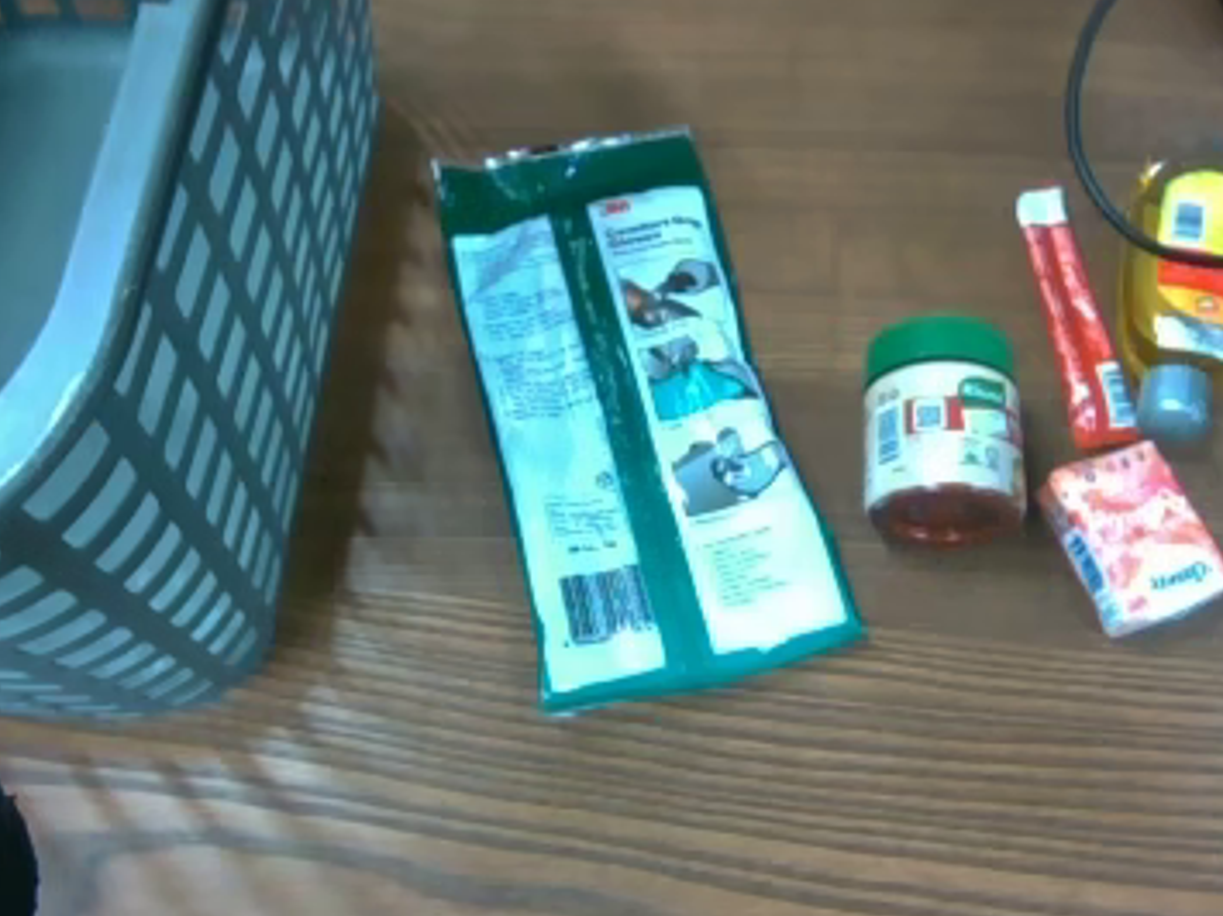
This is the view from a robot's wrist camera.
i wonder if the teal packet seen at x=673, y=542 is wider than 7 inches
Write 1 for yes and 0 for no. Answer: 0
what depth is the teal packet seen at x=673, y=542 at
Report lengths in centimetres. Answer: About 48.7 centimetres from the camera.
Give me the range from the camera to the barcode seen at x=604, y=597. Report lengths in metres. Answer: 0.474 metres, roughly.
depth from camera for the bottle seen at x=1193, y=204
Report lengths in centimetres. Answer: About 54.3 centimetres.
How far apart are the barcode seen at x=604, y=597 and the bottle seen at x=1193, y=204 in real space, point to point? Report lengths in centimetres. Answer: Looks like 34.4 centimetres.
